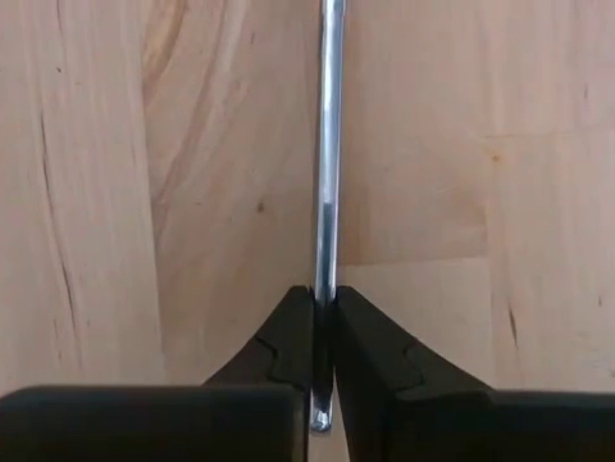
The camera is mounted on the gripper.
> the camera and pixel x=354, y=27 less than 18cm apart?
yes
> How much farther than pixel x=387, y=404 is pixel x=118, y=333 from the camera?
5.4cm
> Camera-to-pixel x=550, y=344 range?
11.9cm
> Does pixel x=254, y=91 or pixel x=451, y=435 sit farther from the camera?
pixel x=254, y=91
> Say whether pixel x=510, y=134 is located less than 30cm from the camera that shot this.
yes
